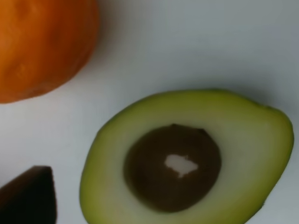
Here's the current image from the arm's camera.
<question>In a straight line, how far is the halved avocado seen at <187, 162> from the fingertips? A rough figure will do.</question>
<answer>about 0.02 meters</answer>
